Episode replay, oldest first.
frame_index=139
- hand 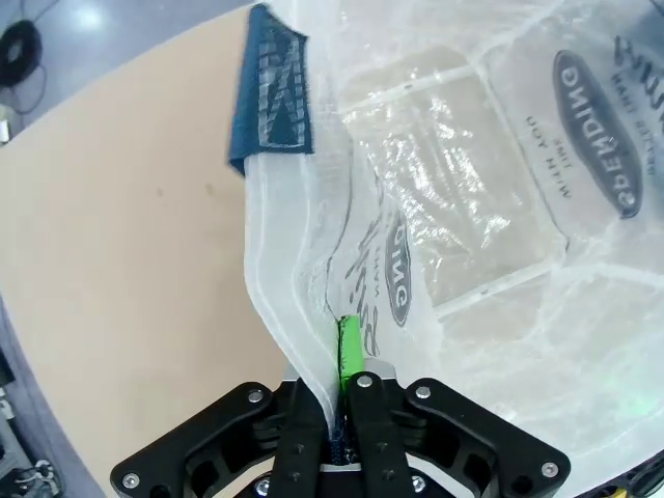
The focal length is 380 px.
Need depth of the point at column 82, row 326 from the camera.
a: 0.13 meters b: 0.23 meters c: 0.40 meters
c
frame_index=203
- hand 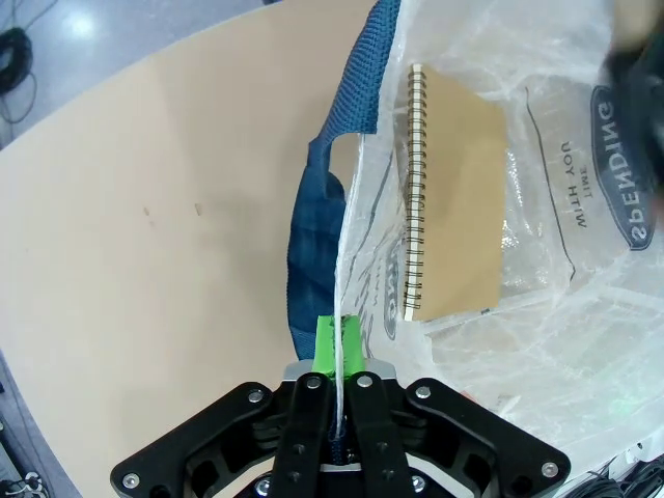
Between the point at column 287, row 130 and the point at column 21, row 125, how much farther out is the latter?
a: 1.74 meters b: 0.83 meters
b
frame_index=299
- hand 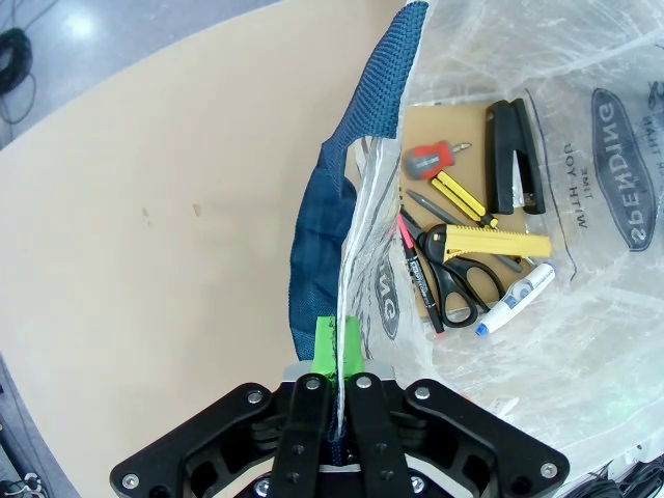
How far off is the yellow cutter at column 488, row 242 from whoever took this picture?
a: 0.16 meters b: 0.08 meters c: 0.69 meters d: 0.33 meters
d
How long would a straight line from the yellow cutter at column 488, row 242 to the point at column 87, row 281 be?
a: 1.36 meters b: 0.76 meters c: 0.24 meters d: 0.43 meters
d
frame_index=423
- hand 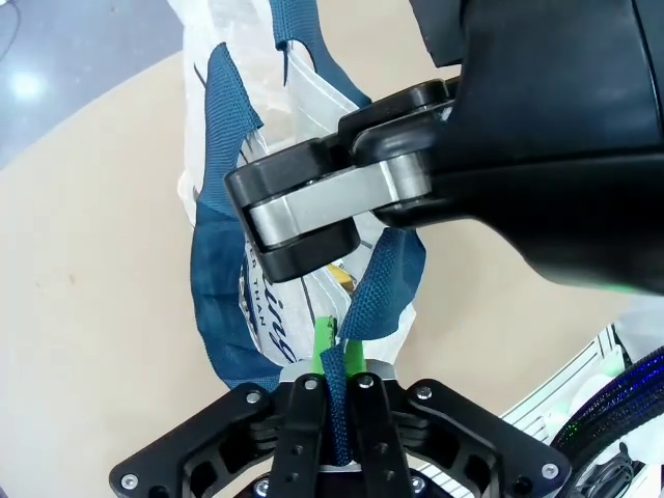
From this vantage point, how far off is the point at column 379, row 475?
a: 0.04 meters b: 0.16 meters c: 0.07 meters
c
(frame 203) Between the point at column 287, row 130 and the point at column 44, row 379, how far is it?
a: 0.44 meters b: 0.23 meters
a
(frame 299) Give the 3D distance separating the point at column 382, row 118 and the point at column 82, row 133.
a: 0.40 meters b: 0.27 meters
a
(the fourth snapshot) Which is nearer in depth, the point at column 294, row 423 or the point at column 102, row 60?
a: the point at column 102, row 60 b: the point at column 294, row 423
b
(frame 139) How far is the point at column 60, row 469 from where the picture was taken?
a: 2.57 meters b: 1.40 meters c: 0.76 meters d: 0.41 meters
b
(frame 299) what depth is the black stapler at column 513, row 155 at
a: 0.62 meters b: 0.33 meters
b
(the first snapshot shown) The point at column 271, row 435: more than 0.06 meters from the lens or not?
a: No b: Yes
b
